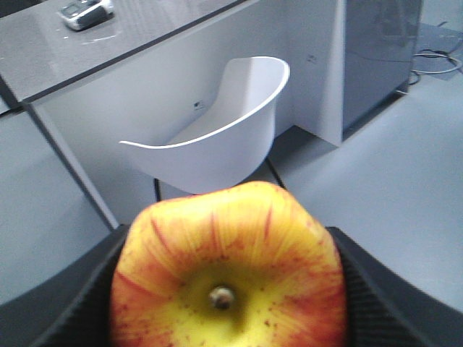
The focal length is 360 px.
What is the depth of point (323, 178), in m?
1.741
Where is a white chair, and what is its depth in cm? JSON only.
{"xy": [217, 136], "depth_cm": 90.1}
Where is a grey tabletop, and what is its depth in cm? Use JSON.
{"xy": [145, 43], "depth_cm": 95.9}
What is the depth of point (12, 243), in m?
1.771
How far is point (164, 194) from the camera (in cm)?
149.1
